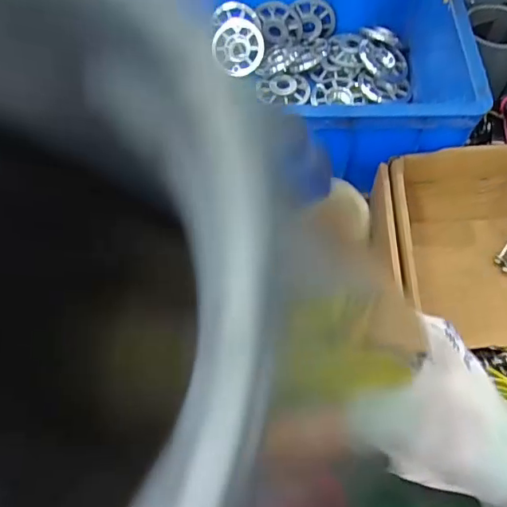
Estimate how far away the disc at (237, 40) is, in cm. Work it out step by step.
Endpoints: (237, 17), (237, 77)
Physical size ≈ 8.4 cm
Size in pixels = 77 − 17 = 60 px
Focal length ≈ 490 px
Depth = focal length × physical size ÷ size in pixels = 490 × 8.4 ÷ 60 = 68.6 cm
